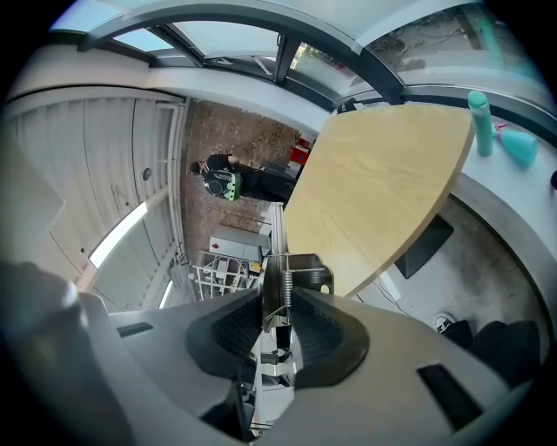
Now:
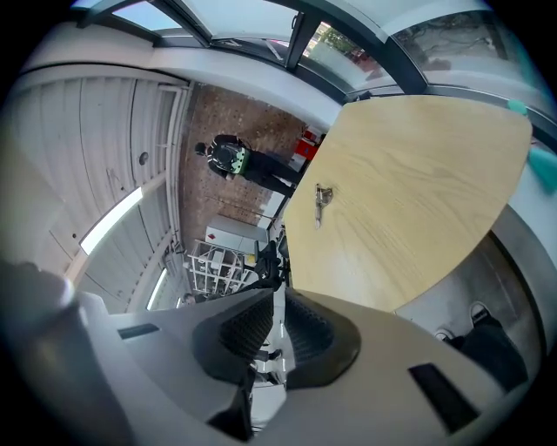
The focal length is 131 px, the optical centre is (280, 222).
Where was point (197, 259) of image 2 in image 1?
[202, 269]
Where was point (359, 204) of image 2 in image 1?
[337, 203]
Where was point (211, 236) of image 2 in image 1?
[215, 246]
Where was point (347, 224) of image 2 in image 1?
[330, 220]
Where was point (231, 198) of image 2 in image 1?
[232, 207]
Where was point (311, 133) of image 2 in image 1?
[304, 140]
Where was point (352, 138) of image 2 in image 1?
[332, 149]
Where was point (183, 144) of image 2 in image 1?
[183, 158]
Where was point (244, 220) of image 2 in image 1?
[246, 228]
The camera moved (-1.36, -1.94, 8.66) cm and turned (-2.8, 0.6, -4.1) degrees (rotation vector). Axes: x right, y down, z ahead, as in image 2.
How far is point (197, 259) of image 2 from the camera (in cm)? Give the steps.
In image 1: (202, 269)
Lens distortion: too large to triangulate
Estimated depth ≈ 353.9 cm
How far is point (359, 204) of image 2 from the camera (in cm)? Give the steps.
In image 1: (337, 203)
Lens distortion: too large to triangulate
Estimated depth ≈ 26.6 cm
